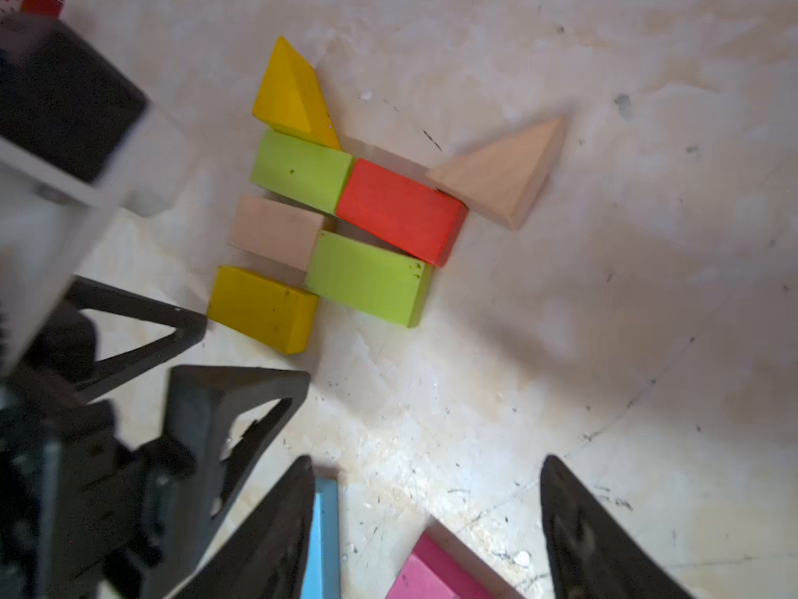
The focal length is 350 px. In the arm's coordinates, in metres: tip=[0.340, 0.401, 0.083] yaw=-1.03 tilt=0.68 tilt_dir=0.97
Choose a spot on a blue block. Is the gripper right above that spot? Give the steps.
Blue block: pixel (324, 541)
Where the gripper would land: (471, 422)
Offset right in the image ≈ -0.070 m
Offset up in the image ≈ -0.055 m
Image right, in the arm's axes = (cos(yaw), sin(yaw)) = (cos(-1.03), sin(-1.03)) = (0.515, -0.857)
Image up, in the arm's axes = (-sin(yaw), cos(yaw)) = (0.857, 0.515)
Move = offset right × image right + offset up × image up = -0.070 × (0.515, -0.857) + (-0.055) × (0.857, 0.515) = (-0.083, 0.032) m
New position = tip + move = (0.340, 0.401) + (-0.083, 0.032) = (0.257, 0.433) m
Length of the move = √((-0.083)² + 0.032²) = 0.089 m
Lined up (within 0.02 m)? 0.089 ≥ 0.02, so no
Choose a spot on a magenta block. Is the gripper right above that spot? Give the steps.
Magenta block: pixel (433, 570)
Where the gripper would land: (471, 422)
Offset right in the image ≈ -0.014 m
Offset up in the image ≈ -0.055 m
Image right, in the arm's axes = (cos(yaw), sin(yaw)) = (cos(-1.03), sin(-1.03)) = (0.515, -0.857)
Image up, in the arm's axes = (-sin(yaw), cos(yaw)) = (0.857, 0.515)
Move = offset right × image right + offset up × image up = -0.014 × (0.515, -0.857) + (-0.055) × (0.857, 0.515) = (-0.054, -0.016) m
New position = tip + move = (0.340, 0.401) + (-0.054, -0.016) = (0.286, 0.385) m
Length of the move = √((-0.054)² + (-0.016)²) = 0.056 m
Lined up (within 0.02 m)? 0.056 ≥ 0.02, so no
